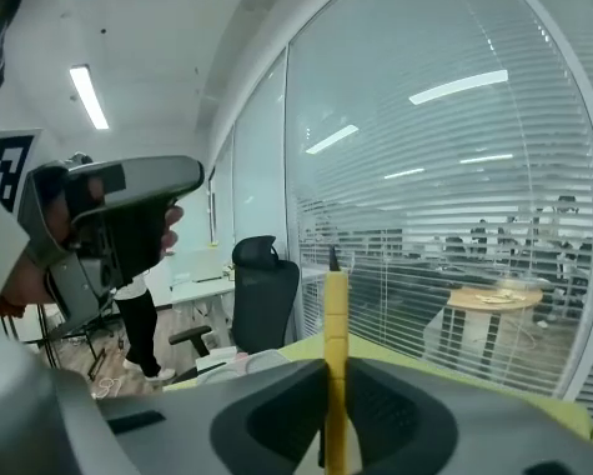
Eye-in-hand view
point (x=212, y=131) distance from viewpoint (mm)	3049
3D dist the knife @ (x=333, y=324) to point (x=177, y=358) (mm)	2413
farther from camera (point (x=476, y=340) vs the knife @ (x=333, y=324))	point (x=476, y=340)
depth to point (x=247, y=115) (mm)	1510
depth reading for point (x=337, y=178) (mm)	647
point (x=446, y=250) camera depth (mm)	343
